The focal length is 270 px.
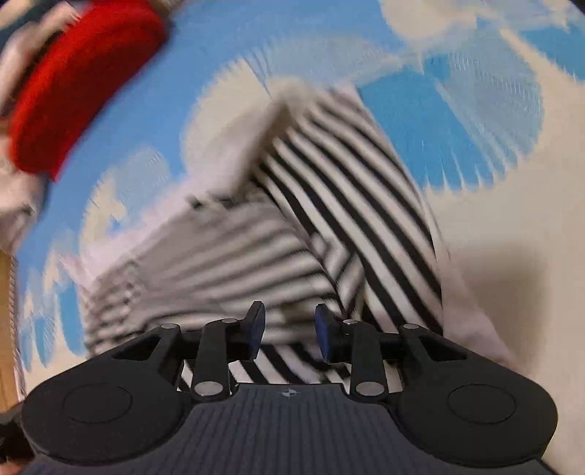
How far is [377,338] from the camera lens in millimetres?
84

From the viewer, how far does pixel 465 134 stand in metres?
0.183

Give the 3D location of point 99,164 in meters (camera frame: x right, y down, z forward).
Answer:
(-0.406, -0.176, 0.462)

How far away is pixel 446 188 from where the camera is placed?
0.604ft

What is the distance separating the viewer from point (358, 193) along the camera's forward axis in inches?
8.40

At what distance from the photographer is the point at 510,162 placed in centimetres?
16.1

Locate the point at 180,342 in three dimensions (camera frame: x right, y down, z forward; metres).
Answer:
(-0.038, 0.033, 0.084)

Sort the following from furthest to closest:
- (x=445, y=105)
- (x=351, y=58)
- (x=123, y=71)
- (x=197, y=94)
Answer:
1. (x=123, y=71)
2. (x=197, y=94)
3. (x=351, y=58)
4. (x=445, y=105)

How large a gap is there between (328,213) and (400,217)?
58 millimetres

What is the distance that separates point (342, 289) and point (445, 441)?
0.517ft

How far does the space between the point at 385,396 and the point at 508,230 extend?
0.590ft

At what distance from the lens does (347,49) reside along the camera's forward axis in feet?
0.830

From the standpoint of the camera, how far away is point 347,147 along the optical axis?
8.85 inches

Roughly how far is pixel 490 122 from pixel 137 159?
18.83 inches

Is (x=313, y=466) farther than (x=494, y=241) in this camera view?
No

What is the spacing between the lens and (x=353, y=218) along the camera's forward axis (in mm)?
211

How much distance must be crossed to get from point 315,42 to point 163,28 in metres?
0.493

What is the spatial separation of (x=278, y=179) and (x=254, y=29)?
1.044ft

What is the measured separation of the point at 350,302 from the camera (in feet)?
0.625

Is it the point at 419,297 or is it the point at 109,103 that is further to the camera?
the point at 109,103

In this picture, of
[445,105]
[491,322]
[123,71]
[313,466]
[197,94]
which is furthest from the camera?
[123,71]

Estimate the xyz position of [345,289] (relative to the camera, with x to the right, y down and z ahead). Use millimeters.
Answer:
(40, 30, 194)

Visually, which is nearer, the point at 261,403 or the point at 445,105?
the point at 261,403
